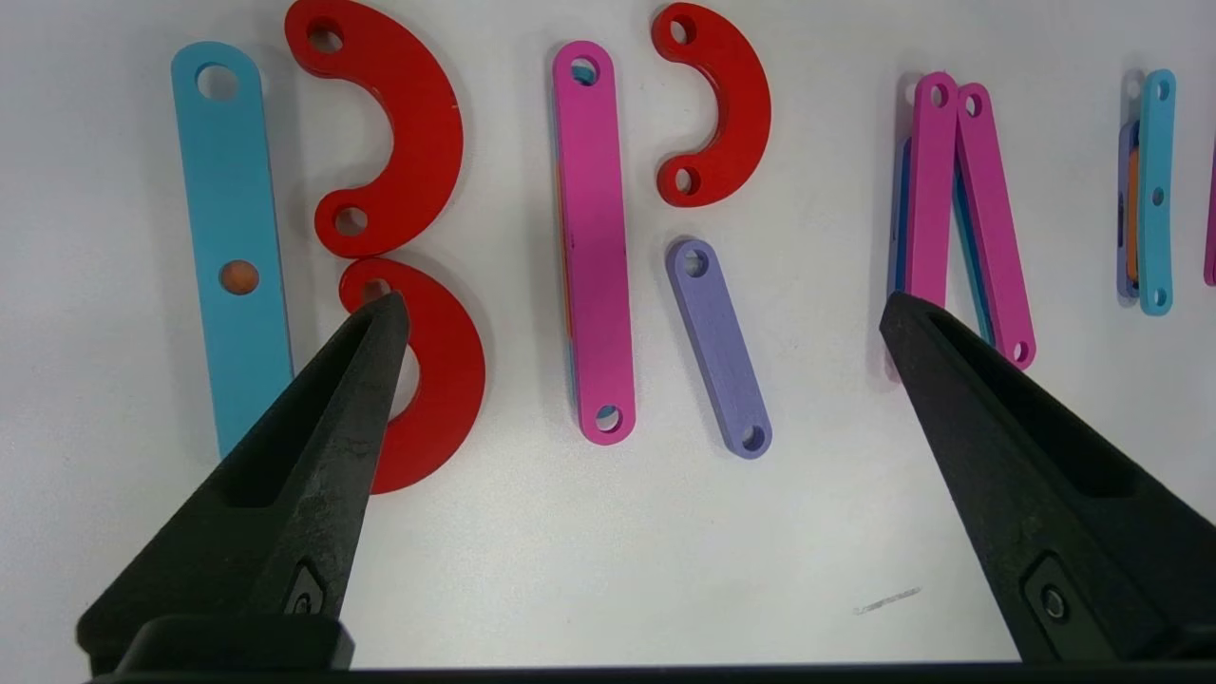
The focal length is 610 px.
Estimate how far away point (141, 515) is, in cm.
17.1
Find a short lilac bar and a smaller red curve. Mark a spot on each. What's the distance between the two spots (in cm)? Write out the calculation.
Short lilac bar: pixel (718, 348), depth ≈ 22.4 cm
Smaller red curve: pixel (726, 104), depth ≈ 21.7 cm
Offset in the image plane ≈ 8.7 cm
Depth offset = 22.4 - 21.7 = 0.7 cm
Distance = sqrt(offset in the image plane^2 + depth offset^2) = sqrt(8.7^2 + 0.7^2) = 8.7 cm
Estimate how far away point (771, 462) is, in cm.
24.7
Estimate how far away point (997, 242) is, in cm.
26.5
